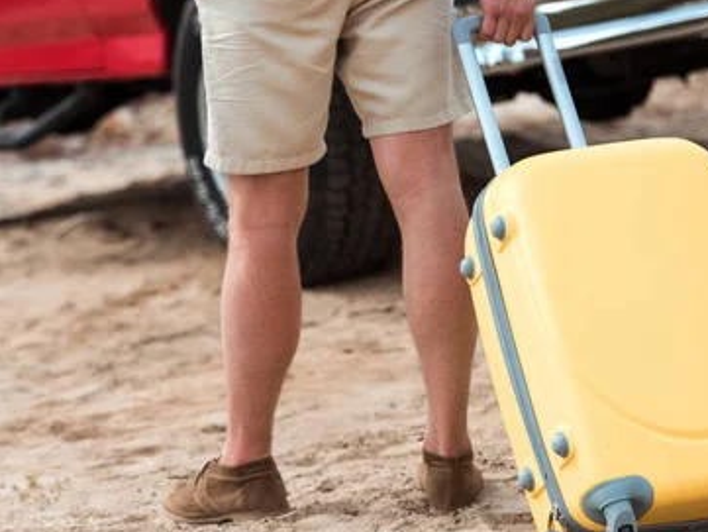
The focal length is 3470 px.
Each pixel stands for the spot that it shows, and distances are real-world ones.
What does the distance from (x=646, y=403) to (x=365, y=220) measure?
13.9 ft

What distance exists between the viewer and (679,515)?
4.26m

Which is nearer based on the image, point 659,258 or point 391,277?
point 659,258

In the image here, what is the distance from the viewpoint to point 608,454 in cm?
420

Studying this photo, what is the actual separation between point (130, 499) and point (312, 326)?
2397 mm

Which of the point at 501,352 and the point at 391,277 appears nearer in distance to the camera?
the point at 501,352

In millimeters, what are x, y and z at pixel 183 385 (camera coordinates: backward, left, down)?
(-7670, 377, 265)

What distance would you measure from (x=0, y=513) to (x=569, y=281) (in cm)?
186

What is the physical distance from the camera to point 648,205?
4479 mm

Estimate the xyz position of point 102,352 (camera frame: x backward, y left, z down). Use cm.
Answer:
(-850, 62, 21)

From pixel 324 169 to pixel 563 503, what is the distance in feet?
13.0

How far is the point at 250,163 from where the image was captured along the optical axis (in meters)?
5.17

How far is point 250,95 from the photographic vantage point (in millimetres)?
5126

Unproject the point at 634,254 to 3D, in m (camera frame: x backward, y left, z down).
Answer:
(-4.42, -0.36, -0.01)

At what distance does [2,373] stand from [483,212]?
3815mm

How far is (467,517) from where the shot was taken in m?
5.27

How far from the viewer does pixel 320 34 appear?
16.7ft

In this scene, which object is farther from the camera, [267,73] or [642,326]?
[267,73]

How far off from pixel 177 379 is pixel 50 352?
914 millimetres

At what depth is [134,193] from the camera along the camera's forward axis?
1400 cm

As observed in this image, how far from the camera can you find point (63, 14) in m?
9.66

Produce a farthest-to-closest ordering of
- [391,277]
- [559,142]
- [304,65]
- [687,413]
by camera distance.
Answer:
[559,142]
[391,277]
[304,65]
[687,413]

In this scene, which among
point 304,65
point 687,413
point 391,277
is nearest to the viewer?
point 687,413
